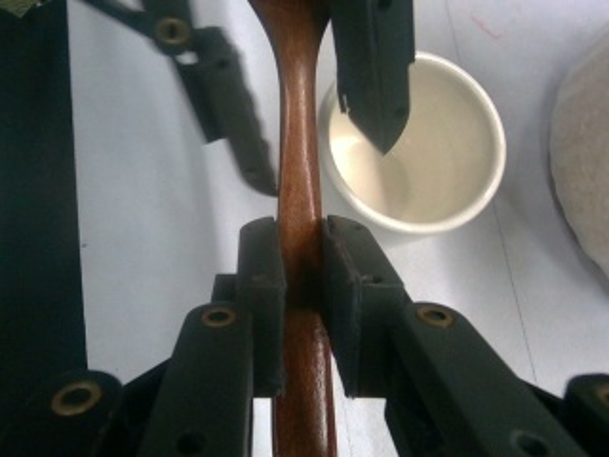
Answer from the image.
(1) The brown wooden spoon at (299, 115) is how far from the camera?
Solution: About 94 millimeters from the camera.
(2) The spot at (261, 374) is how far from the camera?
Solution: About 74 millimeters from the camera.
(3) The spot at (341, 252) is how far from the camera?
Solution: About 83 millimeters from the camera.
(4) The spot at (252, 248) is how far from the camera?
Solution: About 84 millimeters from the camera.
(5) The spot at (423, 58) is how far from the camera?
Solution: About 145 millimeters from the camera.
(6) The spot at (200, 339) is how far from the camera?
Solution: About 63 millimeters from the camera.
